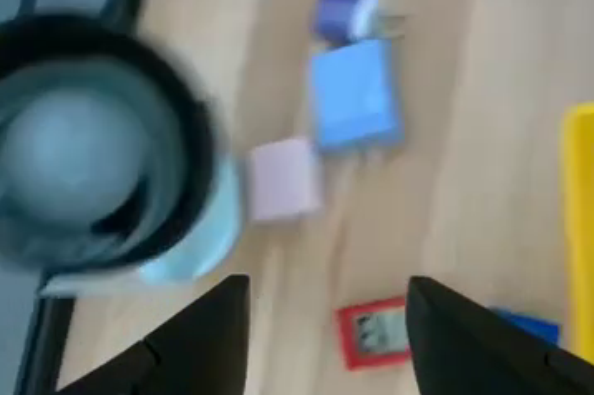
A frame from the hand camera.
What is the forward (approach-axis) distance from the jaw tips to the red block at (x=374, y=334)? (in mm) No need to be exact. 153
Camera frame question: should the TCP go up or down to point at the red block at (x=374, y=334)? down
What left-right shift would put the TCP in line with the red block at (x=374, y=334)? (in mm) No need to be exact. right: 42
